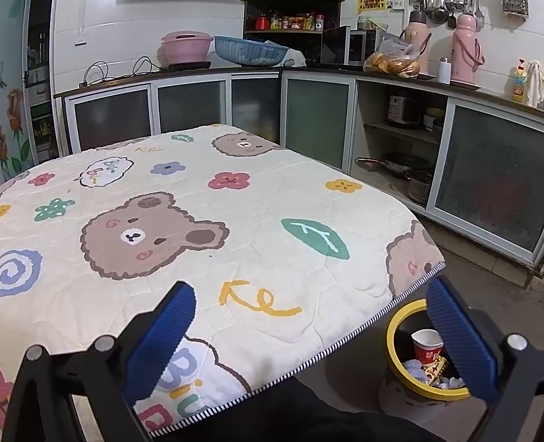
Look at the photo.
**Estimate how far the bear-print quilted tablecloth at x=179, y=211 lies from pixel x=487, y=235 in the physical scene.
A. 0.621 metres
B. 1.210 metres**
B

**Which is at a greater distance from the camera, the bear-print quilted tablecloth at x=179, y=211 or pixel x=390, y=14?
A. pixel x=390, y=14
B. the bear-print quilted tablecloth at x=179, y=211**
A

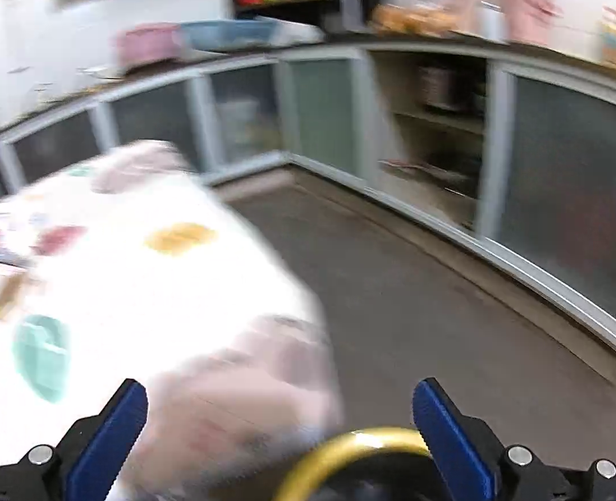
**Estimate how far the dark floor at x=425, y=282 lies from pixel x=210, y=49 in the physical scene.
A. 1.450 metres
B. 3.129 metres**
A

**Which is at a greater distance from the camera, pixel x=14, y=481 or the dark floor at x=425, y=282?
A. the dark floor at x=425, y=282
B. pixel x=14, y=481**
A

